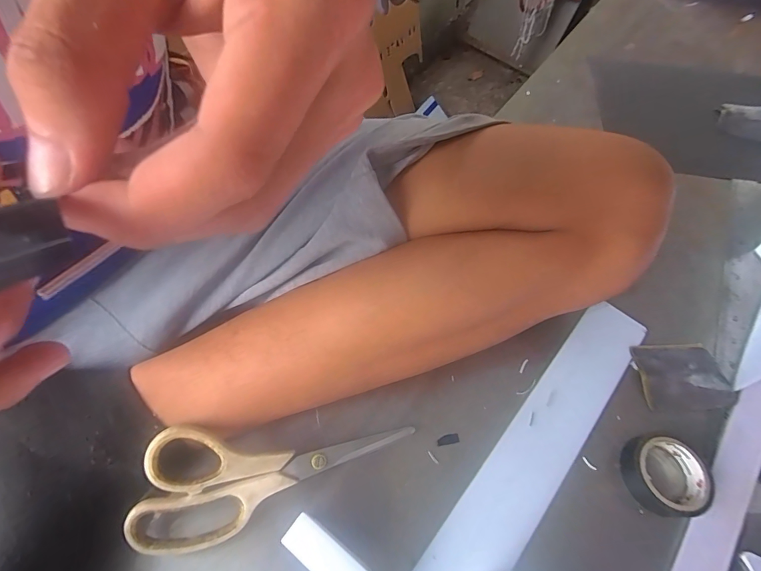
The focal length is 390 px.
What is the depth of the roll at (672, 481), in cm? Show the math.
Edge pixels: (621, 474), (711, 475)
True size ≈ 6.5 cm
Apparent size = √((711 − 621)² + (475 − 474)²) = 90 px
Distance from the camera = focal length × true size / apparent size = 390 × 6.5 / 90 = 28.2 cm
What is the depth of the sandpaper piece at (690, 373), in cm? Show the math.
Edge pixels: (643, 393), (735, 391)
True size ≈ 7.5 cm
Apparent size = √((735 − 643)² + (393 − 391)²) = 92 px
Distance from the camera = focal length × true size / apparent size = 390 × 7.5 / 92 = 31.8 cm
